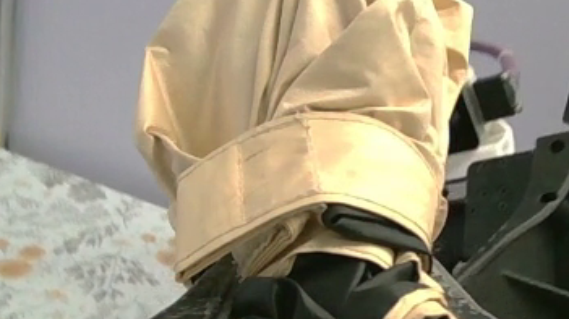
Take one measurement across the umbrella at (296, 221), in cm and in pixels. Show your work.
Actual span ≈ 4.9 cm
Opposite edges: (173, 218), (440, 226)
Span in the image = √((440 − 173)² + (226 − 218)²) = 267 px
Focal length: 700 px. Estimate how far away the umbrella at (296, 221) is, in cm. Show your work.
Distance from the camera = focal length × actual span / span in the image = 700 × 4.9 / 267 = 12.8 cm
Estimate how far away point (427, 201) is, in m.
0.128
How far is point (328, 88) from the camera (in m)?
0.133
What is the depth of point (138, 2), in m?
0.930
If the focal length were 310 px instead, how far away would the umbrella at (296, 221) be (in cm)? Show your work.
Distance from the camera = focal length × actual span / span in the image = 310 × 4.9 / 267 = 5.7 cm
